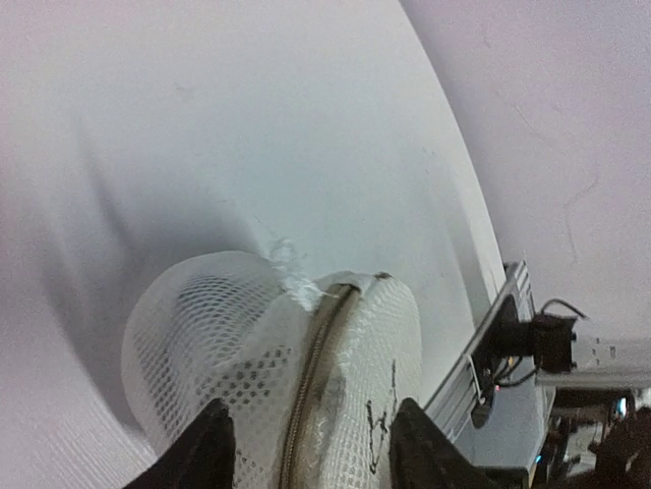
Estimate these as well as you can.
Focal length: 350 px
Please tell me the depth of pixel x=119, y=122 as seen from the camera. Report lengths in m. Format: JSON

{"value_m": 0.221}

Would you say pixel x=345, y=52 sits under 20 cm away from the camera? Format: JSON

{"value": false}

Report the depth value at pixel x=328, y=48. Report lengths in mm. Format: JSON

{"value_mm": 377}

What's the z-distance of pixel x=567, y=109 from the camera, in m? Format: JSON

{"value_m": 0.458}

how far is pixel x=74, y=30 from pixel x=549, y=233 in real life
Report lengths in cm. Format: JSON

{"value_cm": 75.7}

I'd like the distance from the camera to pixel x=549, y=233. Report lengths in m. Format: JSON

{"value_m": 0.565}

